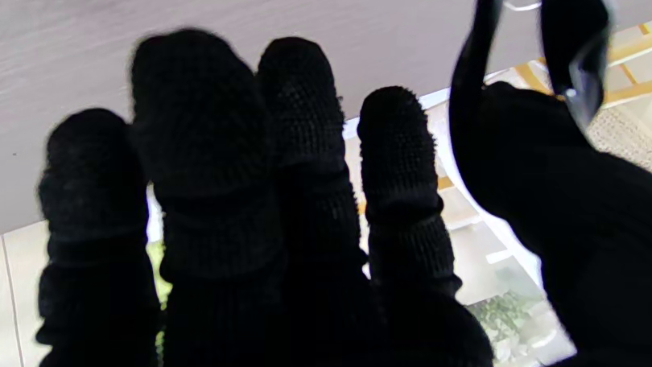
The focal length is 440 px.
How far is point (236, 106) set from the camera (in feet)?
0.205

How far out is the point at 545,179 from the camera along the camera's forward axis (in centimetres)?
7.3

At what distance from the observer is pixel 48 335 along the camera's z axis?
3.54 inches

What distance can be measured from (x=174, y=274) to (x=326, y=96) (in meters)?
0.043

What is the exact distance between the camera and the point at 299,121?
8.3 centimetres

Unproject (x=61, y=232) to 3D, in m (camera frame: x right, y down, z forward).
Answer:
(-0.052, 0.010, 0.084)

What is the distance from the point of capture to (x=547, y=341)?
45.1cm

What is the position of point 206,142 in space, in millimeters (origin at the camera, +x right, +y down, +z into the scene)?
(-17, -6, 61)

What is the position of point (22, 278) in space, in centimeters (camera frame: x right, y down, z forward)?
(-27.6, 8.5, 39.3)

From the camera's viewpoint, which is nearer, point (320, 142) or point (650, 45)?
point (320, 142)

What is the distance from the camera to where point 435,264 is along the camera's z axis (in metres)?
0.109

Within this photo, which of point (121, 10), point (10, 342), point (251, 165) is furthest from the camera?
point (10, 342)

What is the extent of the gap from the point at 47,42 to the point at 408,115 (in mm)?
136

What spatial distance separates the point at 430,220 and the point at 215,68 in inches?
2.67

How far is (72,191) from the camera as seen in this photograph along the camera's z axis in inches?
3.14

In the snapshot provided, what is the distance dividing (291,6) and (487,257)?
34.6cm

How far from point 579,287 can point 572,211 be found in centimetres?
1.1

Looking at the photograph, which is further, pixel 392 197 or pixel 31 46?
pixel 31 46

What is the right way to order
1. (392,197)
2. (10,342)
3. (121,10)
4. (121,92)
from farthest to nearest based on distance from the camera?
1. (10,342)
2. (121,92)
3. (121,10)
4. (392,197)

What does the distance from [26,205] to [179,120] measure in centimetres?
31.4

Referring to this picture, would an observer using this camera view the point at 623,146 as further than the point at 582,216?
Yes

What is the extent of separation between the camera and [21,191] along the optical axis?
0.277m

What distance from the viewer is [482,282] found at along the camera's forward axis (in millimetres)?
449
